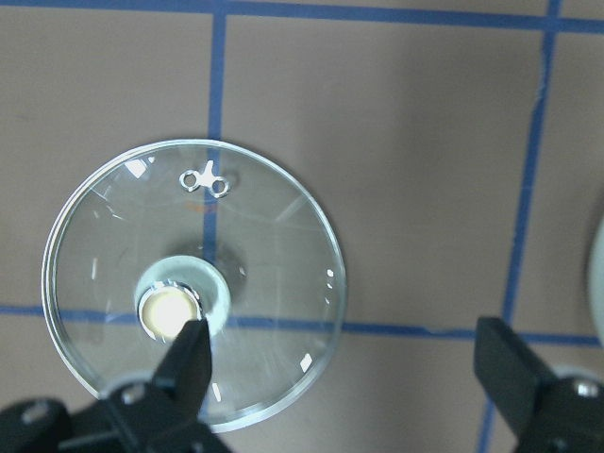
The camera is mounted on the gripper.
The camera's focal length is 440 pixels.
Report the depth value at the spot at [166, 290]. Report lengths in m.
I'd say 0.300 m.
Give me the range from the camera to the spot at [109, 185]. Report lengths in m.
Looks like 0.328 m.
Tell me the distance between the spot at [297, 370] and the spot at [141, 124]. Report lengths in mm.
Approximately 221 mm.
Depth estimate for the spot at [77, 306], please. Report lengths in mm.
It's 341 mm away.
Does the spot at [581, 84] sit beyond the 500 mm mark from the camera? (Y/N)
N
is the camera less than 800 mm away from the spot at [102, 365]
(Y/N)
Y
